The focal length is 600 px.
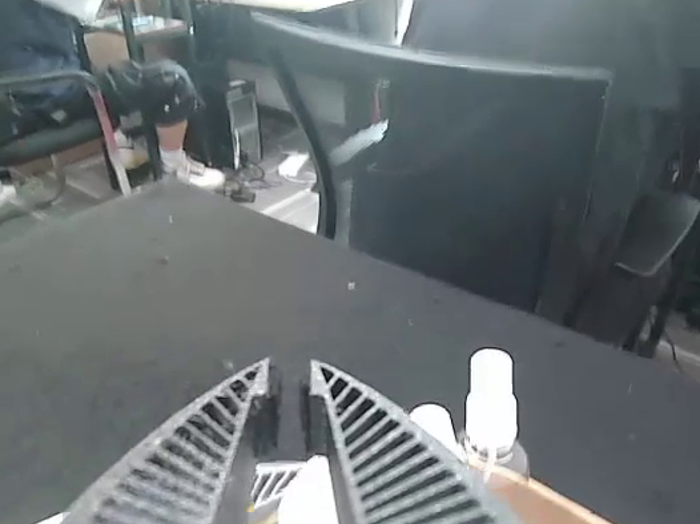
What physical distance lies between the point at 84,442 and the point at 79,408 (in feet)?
0.103

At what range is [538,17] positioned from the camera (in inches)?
25.04

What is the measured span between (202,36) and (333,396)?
7.003 feet

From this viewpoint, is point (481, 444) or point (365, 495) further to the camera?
point (481, 444)

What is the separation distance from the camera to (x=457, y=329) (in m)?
0.474

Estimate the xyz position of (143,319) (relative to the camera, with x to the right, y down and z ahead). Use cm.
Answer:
(-17.1, 4.8, 49.5)

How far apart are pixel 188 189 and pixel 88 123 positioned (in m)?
1.228

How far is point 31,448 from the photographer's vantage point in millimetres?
393

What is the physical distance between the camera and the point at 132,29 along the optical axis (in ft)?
5.622

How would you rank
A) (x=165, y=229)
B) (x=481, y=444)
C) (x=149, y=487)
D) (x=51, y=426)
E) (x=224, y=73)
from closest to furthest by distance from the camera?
(x=149, y=487)
(x=481, y=444)
(x=51, y=426)
(x=165, y=229)
(x=224, y=73)

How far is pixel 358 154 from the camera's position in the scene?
769mm

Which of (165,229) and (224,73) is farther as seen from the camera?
(224,73)

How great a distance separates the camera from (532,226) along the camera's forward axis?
683 millimetres

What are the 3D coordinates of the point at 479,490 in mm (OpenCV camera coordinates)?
(20, 35, 92)

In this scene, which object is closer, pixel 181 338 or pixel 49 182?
pixel 181 338

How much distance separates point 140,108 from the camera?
1752mm

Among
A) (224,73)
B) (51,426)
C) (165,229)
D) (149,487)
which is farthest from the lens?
(224,73)

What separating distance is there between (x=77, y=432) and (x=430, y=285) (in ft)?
0.964

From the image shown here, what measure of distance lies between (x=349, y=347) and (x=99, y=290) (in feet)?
0.772

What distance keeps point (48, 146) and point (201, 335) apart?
1422 mm

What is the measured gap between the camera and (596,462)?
14.84 inches

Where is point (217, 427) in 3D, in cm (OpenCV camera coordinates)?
(-2.4, 3.0, 10.7)

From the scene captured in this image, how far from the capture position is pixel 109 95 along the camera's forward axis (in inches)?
66.05
